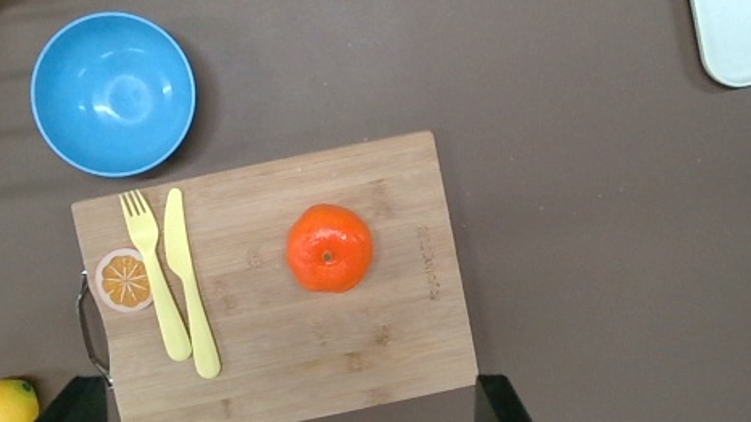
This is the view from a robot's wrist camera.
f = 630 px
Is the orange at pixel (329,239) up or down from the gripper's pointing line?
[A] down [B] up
[A] down
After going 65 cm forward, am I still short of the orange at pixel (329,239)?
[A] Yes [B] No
[B] No
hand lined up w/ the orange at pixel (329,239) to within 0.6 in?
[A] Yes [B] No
[B] No
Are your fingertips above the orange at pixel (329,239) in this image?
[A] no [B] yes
[A] no
